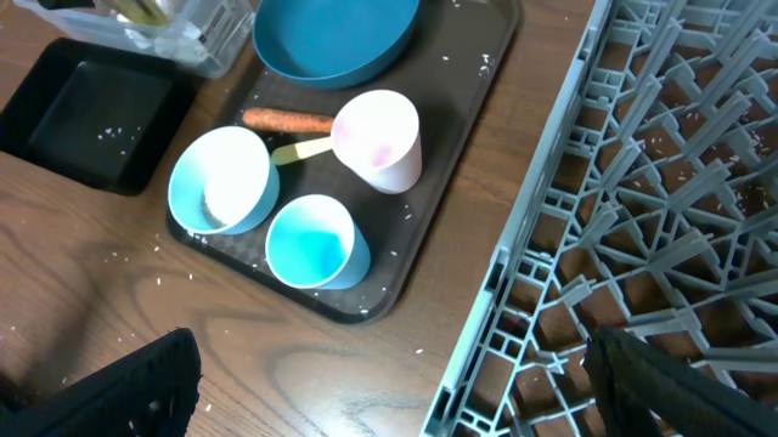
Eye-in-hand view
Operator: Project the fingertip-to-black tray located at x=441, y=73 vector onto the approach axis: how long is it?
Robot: 0.390 m
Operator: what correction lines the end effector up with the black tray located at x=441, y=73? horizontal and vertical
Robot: 0.060 m to the right; 0.035 m up
